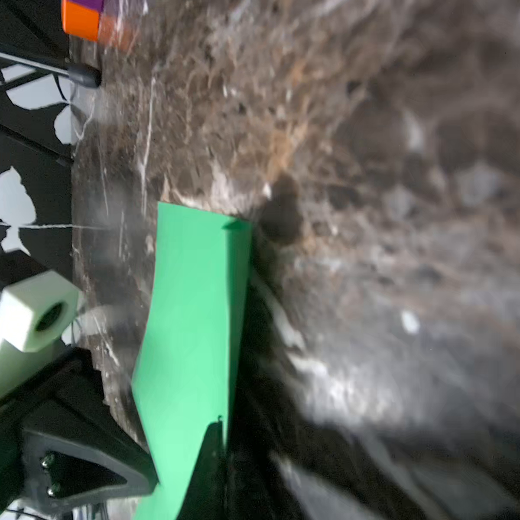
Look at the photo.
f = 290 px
Operator: If someone wants to set a spoon beside the orange block at (83, 21) on the side opposite the gripper, which side, left or right, in the camera's view should they use?
[A] right
[B] left
Robot: B
Operator: If the gripper swept sideways toward the orange block at (83, 21), which of its sides, left or right, would the gripper reach last, as seen from the camera?
[A] left
[B] right
Robot: A
